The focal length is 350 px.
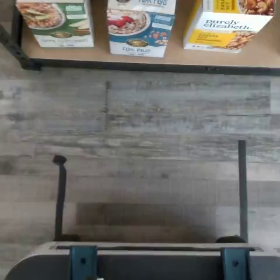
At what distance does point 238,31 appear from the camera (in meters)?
0.726

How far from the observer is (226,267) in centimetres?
54.0

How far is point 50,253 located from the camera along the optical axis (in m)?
0.548

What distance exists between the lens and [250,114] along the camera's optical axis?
36.18 inches

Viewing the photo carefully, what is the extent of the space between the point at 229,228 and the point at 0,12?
0.812 metres

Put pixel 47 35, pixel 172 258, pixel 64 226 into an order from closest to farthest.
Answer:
1. pixel 172 258
2. pixel 47 35
3. pixel 64 226

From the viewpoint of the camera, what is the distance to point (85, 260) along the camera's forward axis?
0.530m

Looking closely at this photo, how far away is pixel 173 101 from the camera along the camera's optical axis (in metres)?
0.915

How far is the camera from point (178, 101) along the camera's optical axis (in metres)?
0.915

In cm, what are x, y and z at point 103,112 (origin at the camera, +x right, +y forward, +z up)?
(-9.6, 90.7, 7.2)

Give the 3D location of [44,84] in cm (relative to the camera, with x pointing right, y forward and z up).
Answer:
(-24.8, 91.1, 14.5)

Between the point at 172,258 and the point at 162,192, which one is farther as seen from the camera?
the point at 162,192

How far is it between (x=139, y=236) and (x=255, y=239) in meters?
0.289

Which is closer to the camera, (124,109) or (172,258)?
(172,258)

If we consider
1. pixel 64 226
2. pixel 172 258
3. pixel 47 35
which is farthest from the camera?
pixel 64 226

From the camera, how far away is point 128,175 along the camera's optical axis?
2.935 feet

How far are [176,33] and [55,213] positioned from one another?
21.04 inches

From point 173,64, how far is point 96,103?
0.221 meters

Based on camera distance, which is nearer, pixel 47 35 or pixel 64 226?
pixel 47 35

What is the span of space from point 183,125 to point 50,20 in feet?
1.348

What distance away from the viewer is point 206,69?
0.884 metres

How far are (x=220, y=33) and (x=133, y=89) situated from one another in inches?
10.63

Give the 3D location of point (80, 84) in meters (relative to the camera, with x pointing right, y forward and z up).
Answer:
(-0.156, 0.913, 0.145)
